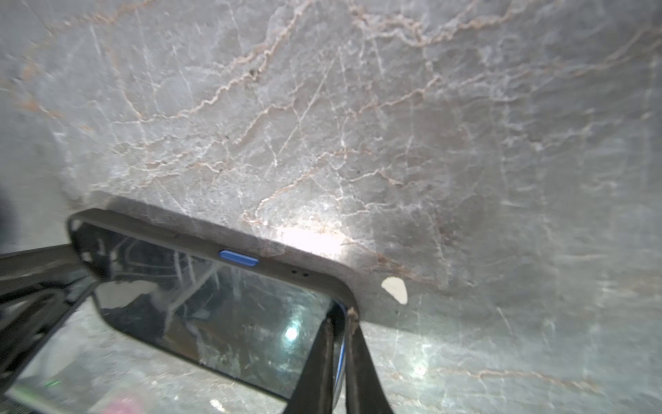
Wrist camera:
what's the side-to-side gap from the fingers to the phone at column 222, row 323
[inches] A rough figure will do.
2 inches to the left
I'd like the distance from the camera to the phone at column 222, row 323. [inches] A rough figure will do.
5 inches
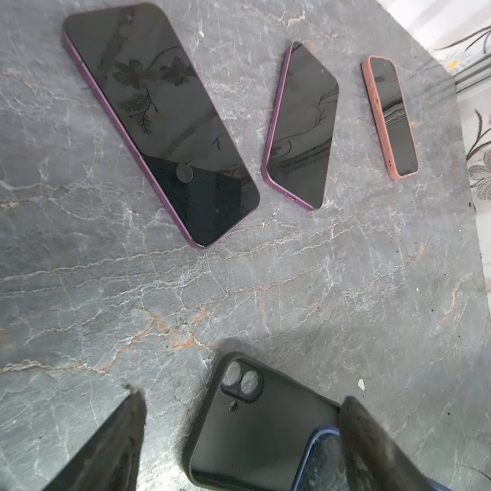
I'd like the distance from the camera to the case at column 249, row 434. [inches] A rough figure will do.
8 inches
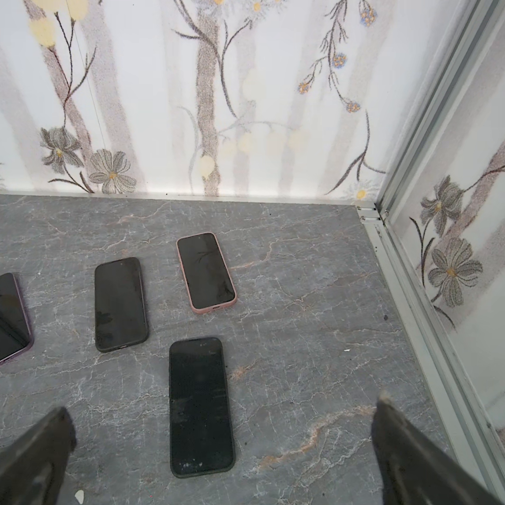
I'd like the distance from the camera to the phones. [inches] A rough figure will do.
18 inches
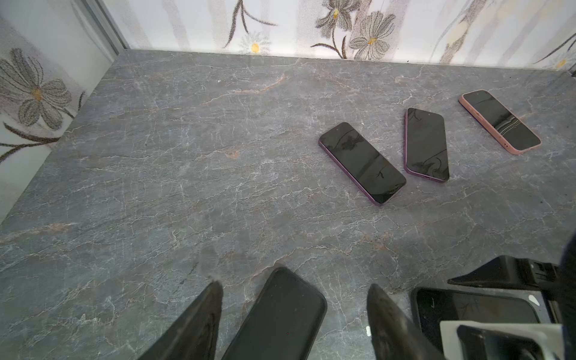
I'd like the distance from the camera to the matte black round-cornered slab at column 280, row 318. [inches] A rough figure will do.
9 inches
